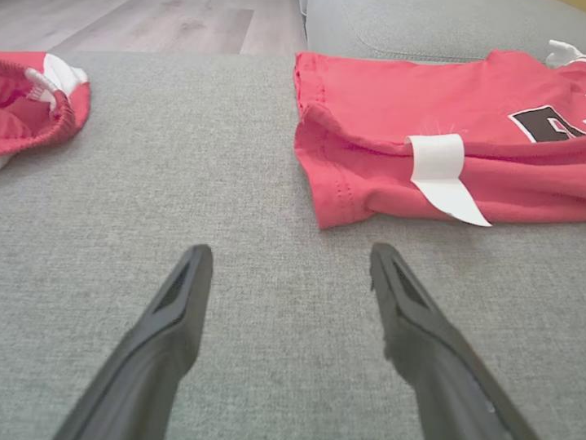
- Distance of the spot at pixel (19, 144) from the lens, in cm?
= 21
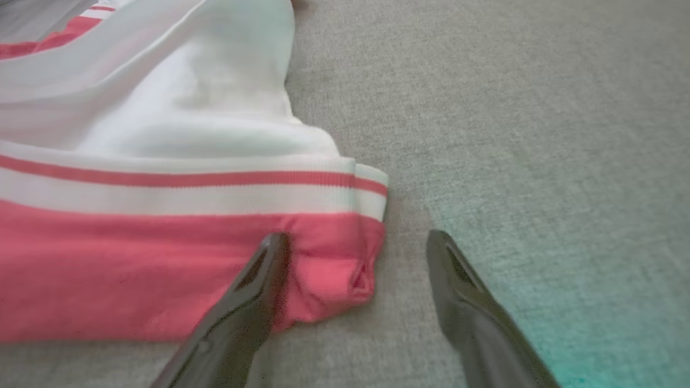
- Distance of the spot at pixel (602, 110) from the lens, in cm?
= 12
